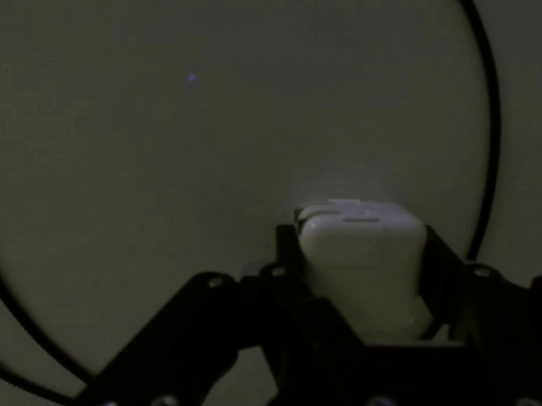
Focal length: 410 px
Say how far the spot at (483, 139) is from the spot at (377, 134). Use centimeters.

4.7

Say how far the spot at (493, 219) is from the spot at (76, 36). Use centimeters.

19.0

Say how far the spot at (99, 267) is from the spot at (279, 164). Use centimeters.

9.0

Is it the spot at (99, 267) or the spot at (76, 36) that's closer to the camera?

spot at (76, 36)

